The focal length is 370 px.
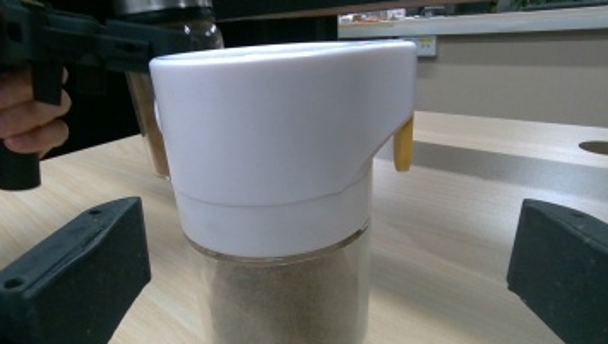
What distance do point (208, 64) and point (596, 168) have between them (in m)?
0.46

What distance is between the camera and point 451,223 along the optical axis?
31.4cm

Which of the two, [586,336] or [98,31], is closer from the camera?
[586,336]

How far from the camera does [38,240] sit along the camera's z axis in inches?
12.58

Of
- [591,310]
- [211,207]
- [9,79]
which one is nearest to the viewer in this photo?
[591,310]

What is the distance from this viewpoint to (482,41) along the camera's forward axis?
5.026ft

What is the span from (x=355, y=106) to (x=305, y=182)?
0.076 feet

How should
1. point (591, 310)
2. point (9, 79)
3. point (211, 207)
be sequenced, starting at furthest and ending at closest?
point (9, 79)
point (211, 207)
point (591, 310)

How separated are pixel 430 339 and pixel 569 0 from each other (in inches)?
70.81

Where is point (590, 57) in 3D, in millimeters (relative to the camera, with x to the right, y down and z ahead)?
(999, -400, 1336)

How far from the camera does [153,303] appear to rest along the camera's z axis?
0.24 metres

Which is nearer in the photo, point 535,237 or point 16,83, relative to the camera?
point 535,237

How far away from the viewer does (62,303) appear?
0.06 meters

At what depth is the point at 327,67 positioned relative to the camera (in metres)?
0.09

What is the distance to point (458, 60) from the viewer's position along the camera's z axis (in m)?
1.60

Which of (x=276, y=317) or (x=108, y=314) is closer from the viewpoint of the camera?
(x=108, y=314)

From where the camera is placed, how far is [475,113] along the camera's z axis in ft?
5.31

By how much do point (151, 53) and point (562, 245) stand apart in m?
0.23

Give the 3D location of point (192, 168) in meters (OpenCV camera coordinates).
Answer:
(-0.031, -0.001, 0.101)

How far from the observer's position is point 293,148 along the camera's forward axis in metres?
0.09

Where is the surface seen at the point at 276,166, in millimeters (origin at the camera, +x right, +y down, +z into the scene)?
(-7, -1, 95)

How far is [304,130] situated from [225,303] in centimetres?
6.7

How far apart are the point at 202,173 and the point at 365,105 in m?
0.05
